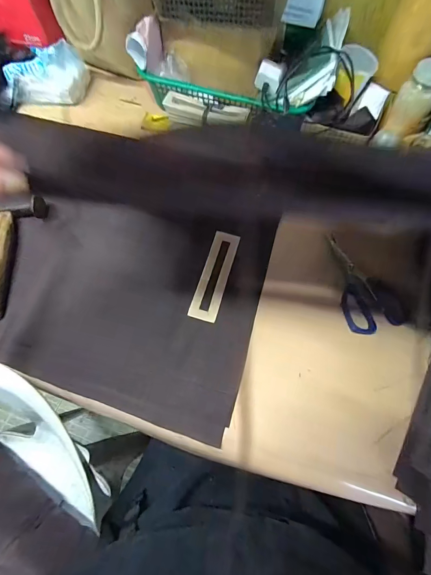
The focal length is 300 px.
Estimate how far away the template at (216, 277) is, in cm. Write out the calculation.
Edges: (229, 233), (200, 320)
Physical span across the view ~ 14.4 cm
Span in the image = sqrt((229 - 200)**2 + (320 - 233)**2) = 92 px
Distance = focal length * physical span / span in the image = 300 * 14.4 / 92 = 47.0 cm
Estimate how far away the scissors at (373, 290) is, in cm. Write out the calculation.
Edges: (332, 235), (365, 335)
Physical span across the view ~ 16.3 cm
Span in the image = sqrt((365 - 332)**2 + (335 - 235)**2) = 105 px
Distance = focal length * physical span / span in the image = 300 * 16.3 / 105 = 46.6 cm
